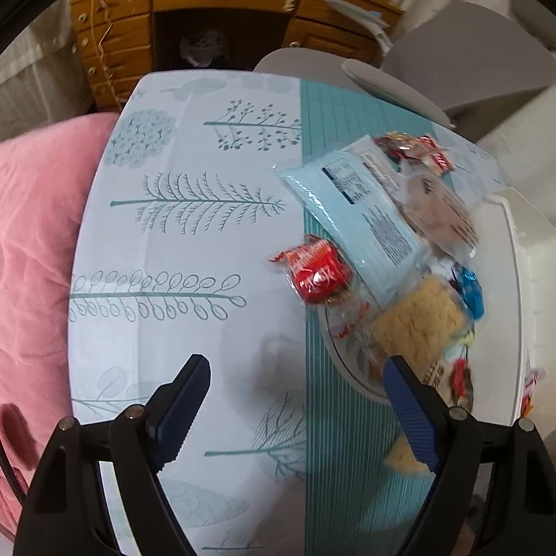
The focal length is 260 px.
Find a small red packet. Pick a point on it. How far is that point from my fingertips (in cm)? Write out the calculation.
Where the fingertips would meet: at (292, 358), depth ~ 13.1 cm
Small red packet: at (320, 275), depth ~ 19.0 cm
Ahead = object depth - fingertip depth = 19.0 - 13.1 = 5.9 cm
Right of the fingertips ~ 2.0 cm
Down from the fingertips ~ -4.5 cm
Total distance = sqrt(ahead**2 + right**2 + down**2) = sqrt(5.9**2 + 2.0**2 + (-4.5)**2) = 7.7 cm
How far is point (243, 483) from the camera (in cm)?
17.3
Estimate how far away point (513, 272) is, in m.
0.193
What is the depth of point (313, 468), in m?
0.190
